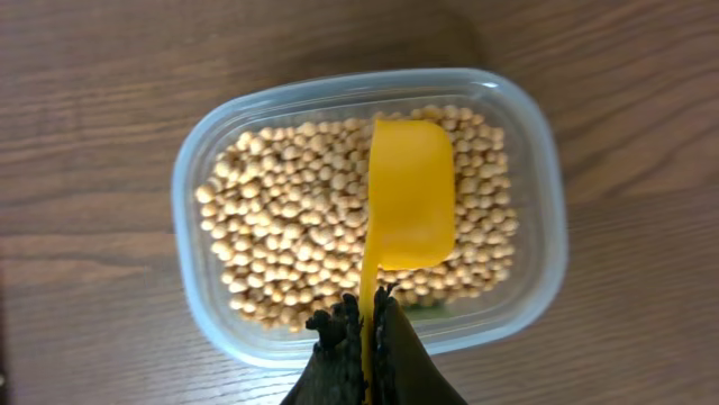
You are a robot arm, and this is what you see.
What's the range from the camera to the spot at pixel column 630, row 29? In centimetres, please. 23.4 cm
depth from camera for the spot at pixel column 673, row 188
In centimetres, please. 23.3 cm
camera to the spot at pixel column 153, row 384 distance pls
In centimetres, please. 22.0 cm
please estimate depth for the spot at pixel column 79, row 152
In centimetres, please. 21.7 cm
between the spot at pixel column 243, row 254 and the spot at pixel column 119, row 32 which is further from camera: the spot at pixel column 119, row 32
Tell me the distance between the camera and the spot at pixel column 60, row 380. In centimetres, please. 21.8 cm
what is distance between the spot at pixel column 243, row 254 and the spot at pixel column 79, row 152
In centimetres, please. 14.0 cm
